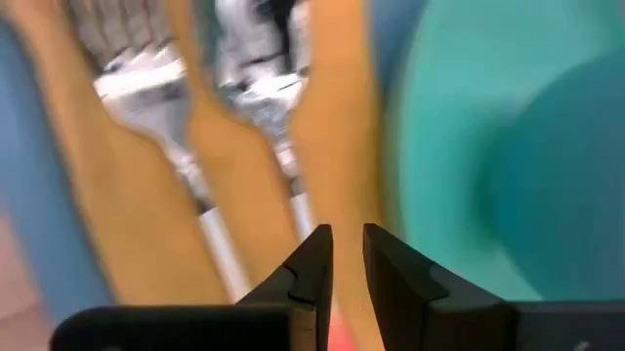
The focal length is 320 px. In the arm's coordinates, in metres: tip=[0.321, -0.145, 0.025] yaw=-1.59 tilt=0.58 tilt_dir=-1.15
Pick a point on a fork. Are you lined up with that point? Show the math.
Fork: at (122, 33)
Spot straight below the gripper: (315, 222)
Error right in the picture ≈ -0.062 m
Error up in the picture ≈ 0.062 m
Picture right, in the arm's axes = (cos(yaw), sin(yaw)) = (cos(-1.59), sin(-1.59)) = (-0.019, -1.000)
Picture up, in the arm's axes = (-sin(yaw), cos(yaw)) = (1.000, -0.019)
Move = error right × picture right + error up × picture up = -0.062 × (-0.019, -1.000) + 0.062 × (1.000, -0.019) = (0.063, 0.061) m
Goal = tip + move = (0.321, -0.145) + (0.063, 0.061) = (0.384, -0.084) m
Length of the move = √(0.063² + 0.061²) = 0.088 m
Lined up (within 0.02 m)? 0.088 ≥ 0.02, so no
